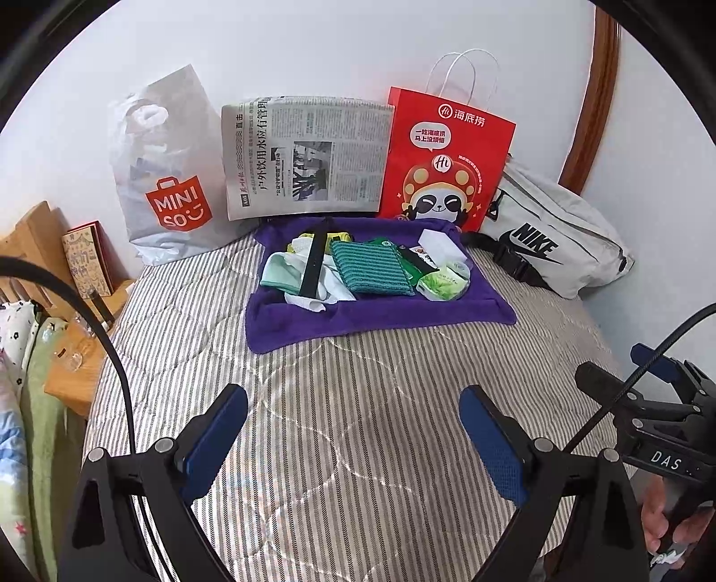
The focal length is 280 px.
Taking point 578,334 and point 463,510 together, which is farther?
point 578,334

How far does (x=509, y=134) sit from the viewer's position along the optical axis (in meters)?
0.365

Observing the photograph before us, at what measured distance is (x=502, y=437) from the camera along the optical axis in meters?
0.074

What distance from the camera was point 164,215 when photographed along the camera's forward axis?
12.64 inches

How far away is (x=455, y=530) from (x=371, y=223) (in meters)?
0.470

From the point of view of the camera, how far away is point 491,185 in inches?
17.54

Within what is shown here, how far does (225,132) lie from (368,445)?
0.460m

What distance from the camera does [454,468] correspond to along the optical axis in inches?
9.43

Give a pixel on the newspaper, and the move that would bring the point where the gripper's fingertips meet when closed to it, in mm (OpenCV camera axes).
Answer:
(304, 156), offset (-78, -279, 254)

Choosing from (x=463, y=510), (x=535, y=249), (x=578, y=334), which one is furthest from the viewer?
(x=535, y=249)

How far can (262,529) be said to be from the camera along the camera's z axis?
0.182 meters

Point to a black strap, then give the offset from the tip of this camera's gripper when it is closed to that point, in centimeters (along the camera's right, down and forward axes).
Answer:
(313, 264), offset (-5.4, -9.6, 23.4)

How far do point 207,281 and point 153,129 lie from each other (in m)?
0.245

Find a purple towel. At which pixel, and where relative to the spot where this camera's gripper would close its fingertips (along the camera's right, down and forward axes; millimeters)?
(371,320), offset (22, -22, 204)

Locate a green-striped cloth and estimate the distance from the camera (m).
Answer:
(373, 268), 0.372 m

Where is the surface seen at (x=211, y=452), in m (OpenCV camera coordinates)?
(-0.047, 0.047, 0.074)

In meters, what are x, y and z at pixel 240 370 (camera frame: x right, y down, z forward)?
(-0.132, 0.069, 0.295)

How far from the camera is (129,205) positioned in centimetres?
29.4

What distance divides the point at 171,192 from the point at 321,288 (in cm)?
25.6

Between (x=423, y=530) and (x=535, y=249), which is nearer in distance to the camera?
(x=423, y=530)

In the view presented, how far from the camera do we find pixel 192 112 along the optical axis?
22.4cm
